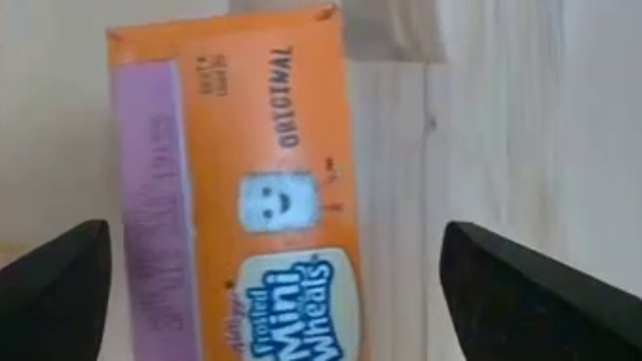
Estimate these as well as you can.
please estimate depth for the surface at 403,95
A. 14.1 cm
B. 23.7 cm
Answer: B
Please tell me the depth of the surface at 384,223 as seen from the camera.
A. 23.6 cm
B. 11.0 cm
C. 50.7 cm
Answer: A
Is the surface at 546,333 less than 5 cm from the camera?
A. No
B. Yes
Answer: A
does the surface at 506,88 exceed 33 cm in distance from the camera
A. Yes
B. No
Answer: B
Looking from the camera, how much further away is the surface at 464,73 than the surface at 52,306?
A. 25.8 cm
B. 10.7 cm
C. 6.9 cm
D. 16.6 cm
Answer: D
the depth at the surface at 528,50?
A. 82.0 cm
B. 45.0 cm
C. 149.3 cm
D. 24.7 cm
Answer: D
